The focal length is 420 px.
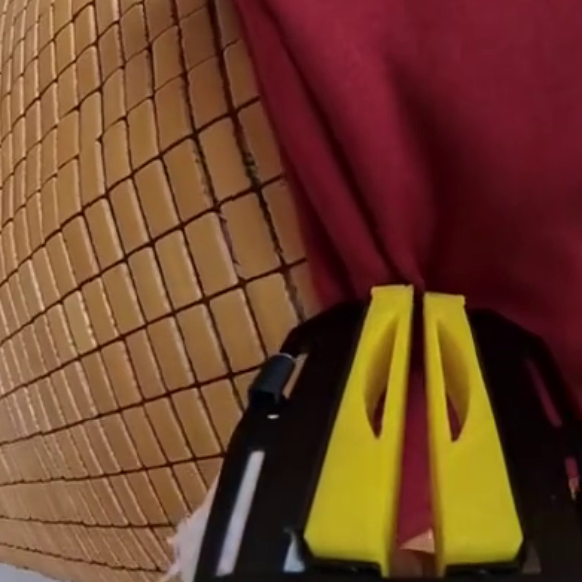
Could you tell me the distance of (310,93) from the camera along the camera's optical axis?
155mm

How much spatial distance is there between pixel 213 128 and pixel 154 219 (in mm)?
59

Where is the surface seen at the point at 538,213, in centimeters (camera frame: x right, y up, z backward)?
(8.6, 2.9, -12.9)

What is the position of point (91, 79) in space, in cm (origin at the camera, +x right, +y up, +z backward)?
(-14.7, 14.0, -26.2)

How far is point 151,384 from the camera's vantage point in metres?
0.25

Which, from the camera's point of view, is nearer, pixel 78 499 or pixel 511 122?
pixel 511 122

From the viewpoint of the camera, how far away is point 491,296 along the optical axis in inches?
5.81

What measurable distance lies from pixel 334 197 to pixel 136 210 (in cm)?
13.2

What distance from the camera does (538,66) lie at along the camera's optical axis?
0.376 feet

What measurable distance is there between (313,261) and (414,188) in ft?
0.18

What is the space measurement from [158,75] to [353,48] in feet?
0.45

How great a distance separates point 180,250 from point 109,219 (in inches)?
2.43

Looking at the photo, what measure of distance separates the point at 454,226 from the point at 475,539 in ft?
0.39

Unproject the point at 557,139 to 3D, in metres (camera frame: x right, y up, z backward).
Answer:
(0.088, 0.054, -0.117)

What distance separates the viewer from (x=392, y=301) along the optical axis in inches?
4.49

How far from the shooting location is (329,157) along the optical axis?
15.7 centimetres

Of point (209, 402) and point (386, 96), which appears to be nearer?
point (386, 96)

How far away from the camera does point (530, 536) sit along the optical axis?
5.2 cm

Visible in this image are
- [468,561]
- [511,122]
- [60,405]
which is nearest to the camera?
[468,561]

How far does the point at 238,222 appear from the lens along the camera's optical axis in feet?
0.68

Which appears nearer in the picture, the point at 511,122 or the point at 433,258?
the point at 511,122

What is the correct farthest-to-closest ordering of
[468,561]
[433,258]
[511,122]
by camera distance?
[433,258], [511,122], [468,561]

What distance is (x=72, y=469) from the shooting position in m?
0.30
